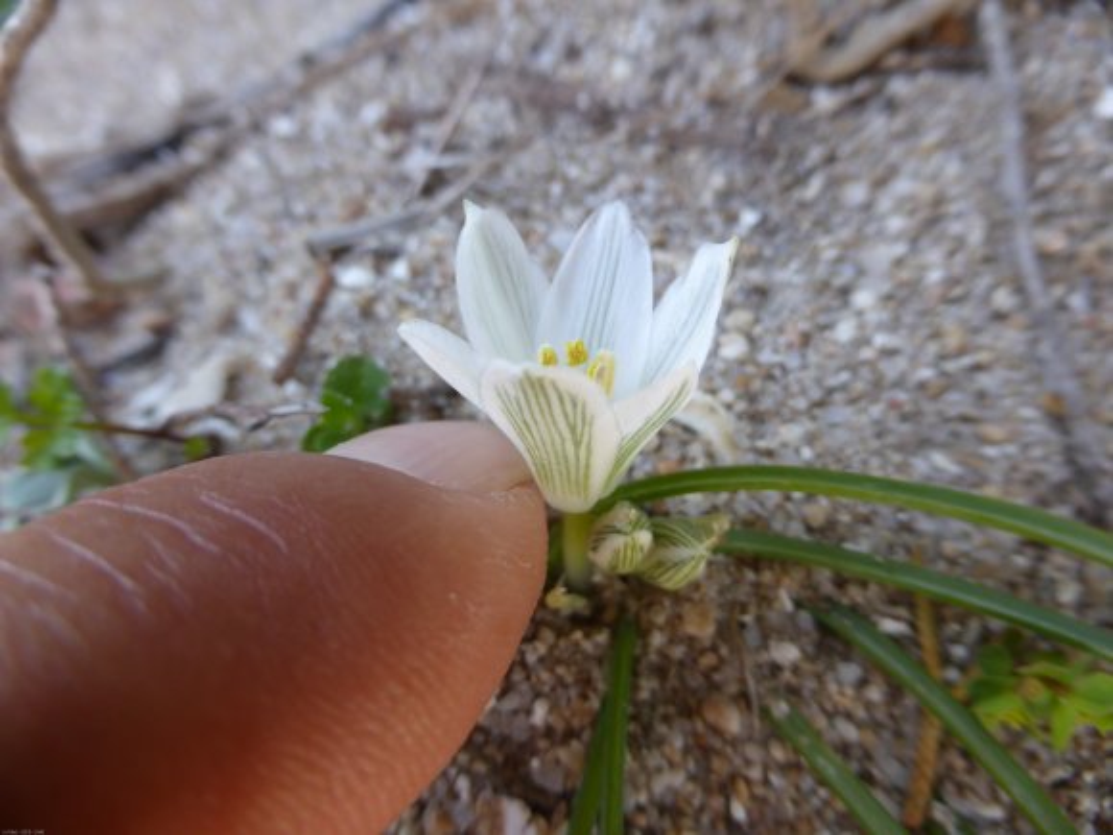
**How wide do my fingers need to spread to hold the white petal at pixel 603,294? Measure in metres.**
0.006m.

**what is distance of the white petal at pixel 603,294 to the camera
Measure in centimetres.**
8.3cm.

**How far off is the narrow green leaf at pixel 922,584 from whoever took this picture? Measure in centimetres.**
8.6cm.

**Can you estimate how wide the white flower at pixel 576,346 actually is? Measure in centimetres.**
1.8cm.

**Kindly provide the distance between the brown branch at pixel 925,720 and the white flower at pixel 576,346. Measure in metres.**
0.034m.

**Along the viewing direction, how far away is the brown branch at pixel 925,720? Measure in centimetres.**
8.7cm.

